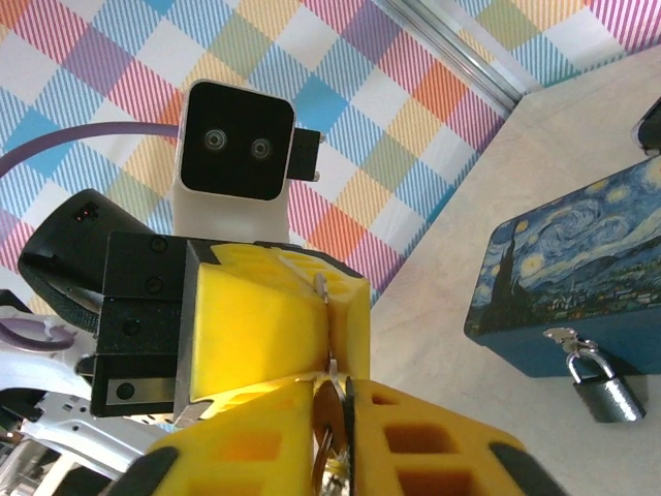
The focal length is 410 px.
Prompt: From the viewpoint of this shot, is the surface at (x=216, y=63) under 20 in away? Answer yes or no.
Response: no

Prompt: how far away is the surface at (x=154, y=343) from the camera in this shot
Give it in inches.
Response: approximately 5.7 in

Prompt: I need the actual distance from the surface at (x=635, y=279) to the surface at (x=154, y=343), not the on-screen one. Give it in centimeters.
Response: approximately 26.3 cm

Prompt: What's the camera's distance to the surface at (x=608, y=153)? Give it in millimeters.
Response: approximately 446 mm

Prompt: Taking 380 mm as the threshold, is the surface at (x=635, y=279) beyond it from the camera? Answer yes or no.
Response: no

